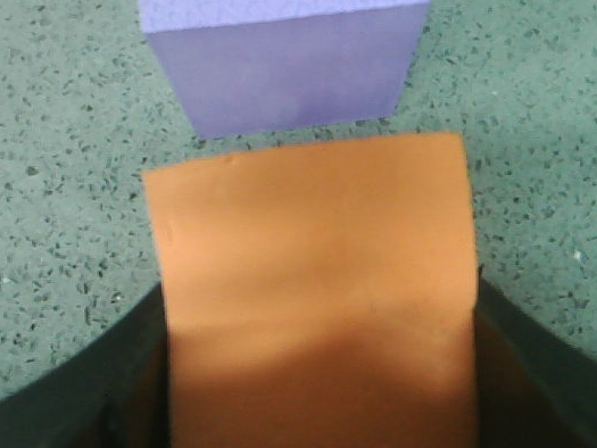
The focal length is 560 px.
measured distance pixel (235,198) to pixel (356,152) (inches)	1
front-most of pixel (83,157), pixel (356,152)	pixel (356,152)
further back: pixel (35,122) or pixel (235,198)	pixel (35,122)
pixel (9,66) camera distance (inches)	7
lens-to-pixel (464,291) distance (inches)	4
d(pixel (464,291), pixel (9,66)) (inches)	6
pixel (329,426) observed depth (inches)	4
